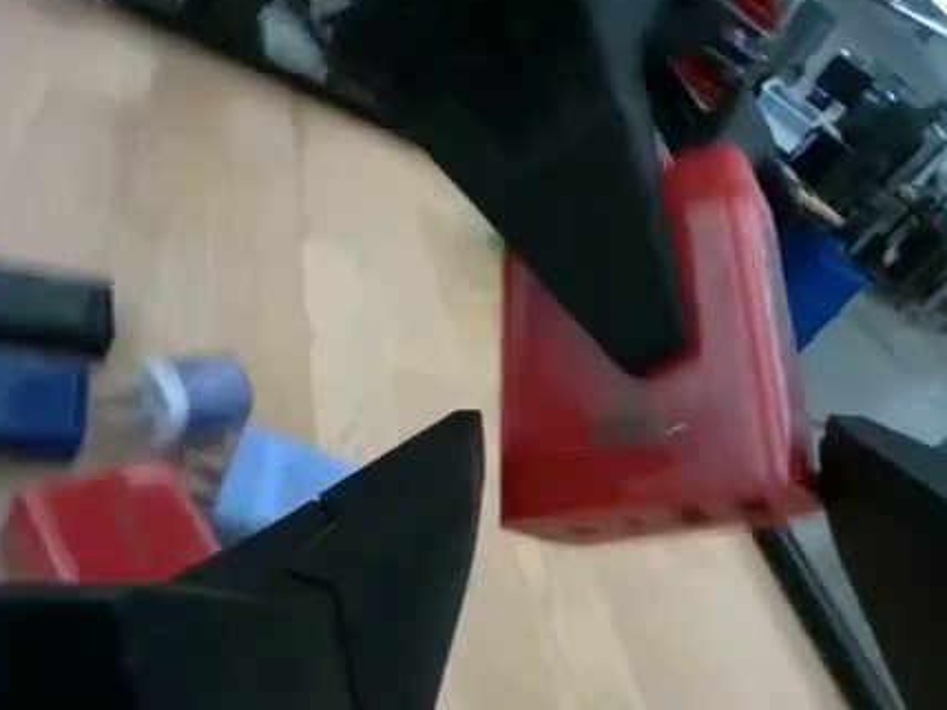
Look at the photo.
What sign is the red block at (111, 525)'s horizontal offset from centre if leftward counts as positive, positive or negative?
positive

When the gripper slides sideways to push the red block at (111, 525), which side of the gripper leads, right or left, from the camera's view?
left

